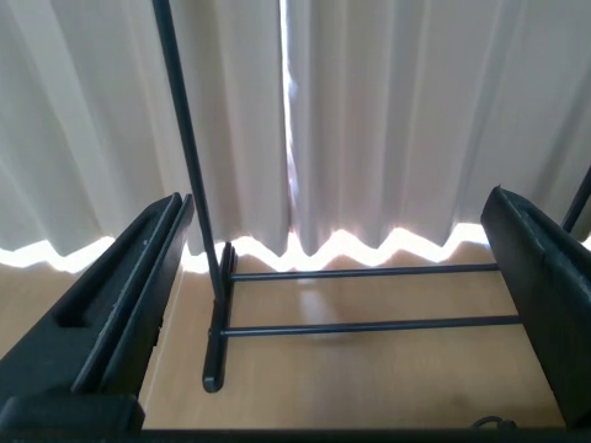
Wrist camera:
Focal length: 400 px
point (x=323, y=54)/point (x=394, y=340) farther from lens: point (x=394, y=340)
far object point (x=456, y=273) vs point (x=579, y=197): point (x=456, y=273)
farther from camera (point (x=467, y=239) vs point (x=453, y=20)): point (x=467, y=239)
point (x=289, y=186) distance to camera (cm): 96.5
